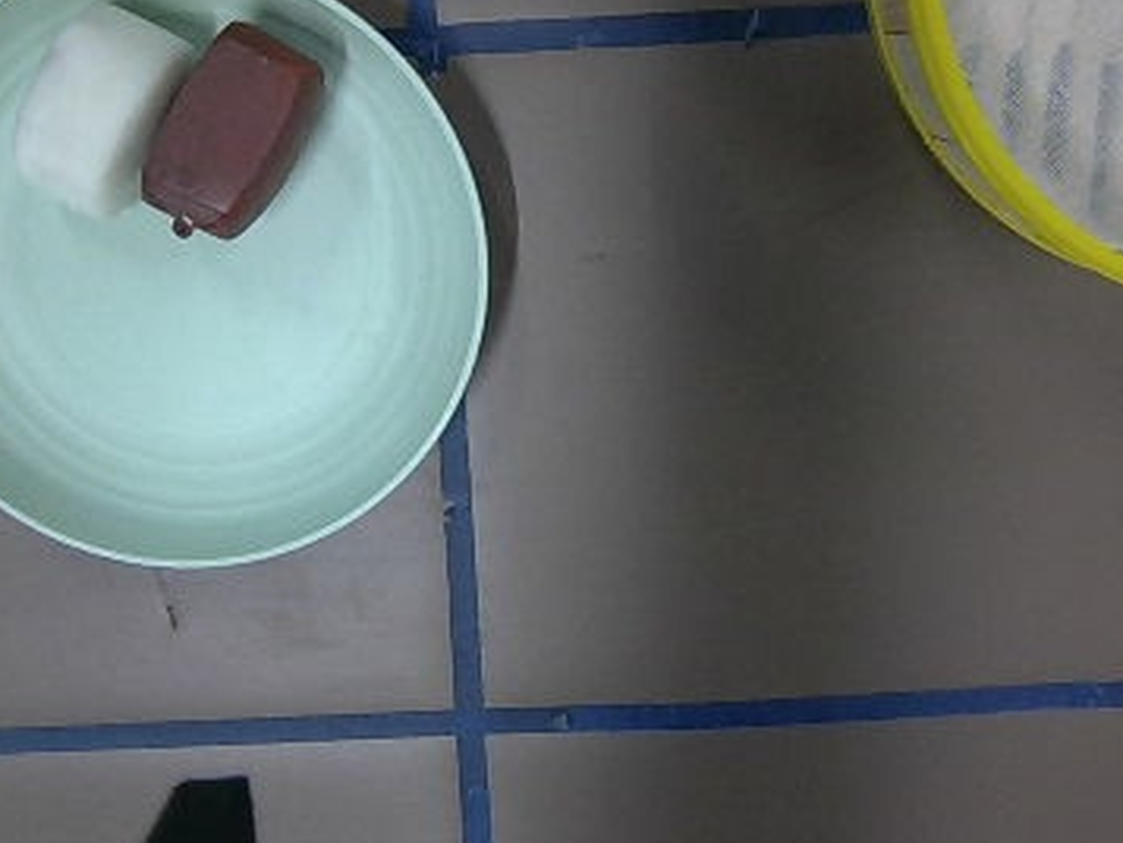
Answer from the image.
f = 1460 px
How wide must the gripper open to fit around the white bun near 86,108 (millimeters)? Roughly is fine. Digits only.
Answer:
39
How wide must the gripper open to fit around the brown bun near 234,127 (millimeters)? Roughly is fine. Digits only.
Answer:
41
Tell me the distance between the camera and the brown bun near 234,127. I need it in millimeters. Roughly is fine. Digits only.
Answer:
442
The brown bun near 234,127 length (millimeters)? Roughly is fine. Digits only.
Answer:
67
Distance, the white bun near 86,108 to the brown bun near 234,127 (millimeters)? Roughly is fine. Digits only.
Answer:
47
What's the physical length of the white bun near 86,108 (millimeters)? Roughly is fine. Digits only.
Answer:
62
